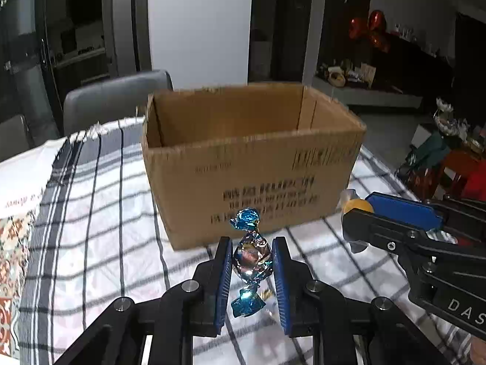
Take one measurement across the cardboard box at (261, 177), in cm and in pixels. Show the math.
Physical span ~ 20.0 cm
Edges: (243, 86), (272, 230)
Span in the image = sqrt((272 - 243)**2 + (230 - 86)**2) = 147 px
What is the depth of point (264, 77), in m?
3.28
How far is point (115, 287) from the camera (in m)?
0.22
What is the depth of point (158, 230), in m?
0.29
